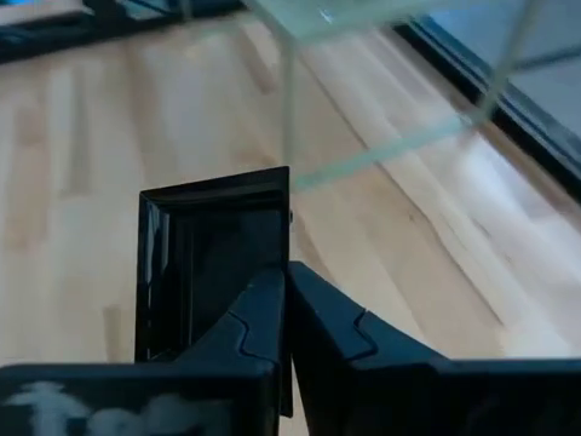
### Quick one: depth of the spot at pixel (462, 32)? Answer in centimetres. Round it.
51 cm

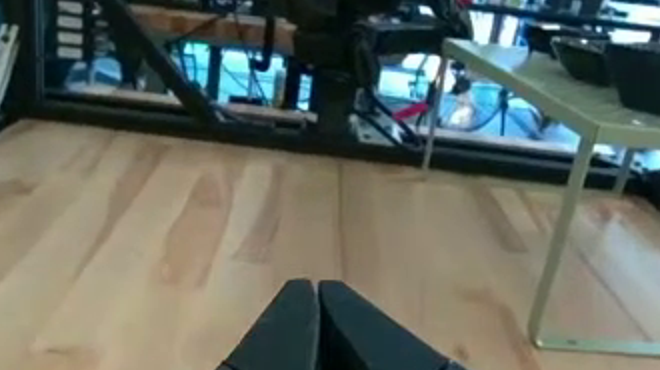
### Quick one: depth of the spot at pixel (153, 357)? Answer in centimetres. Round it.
36 cm

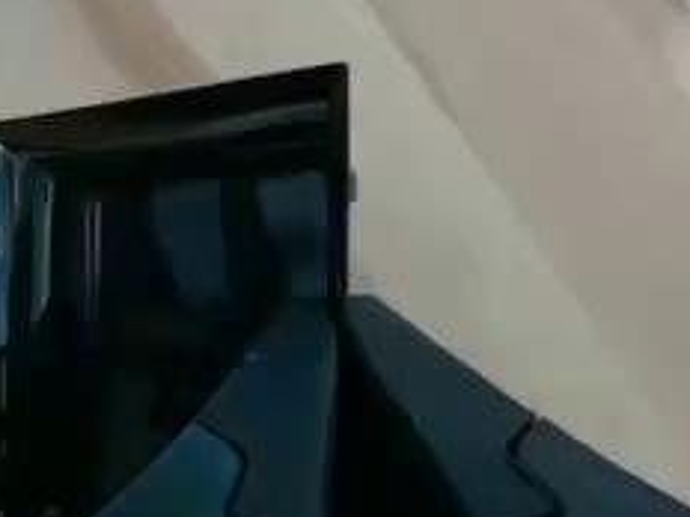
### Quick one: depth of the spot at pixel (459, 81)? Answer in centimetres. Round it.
20 cm

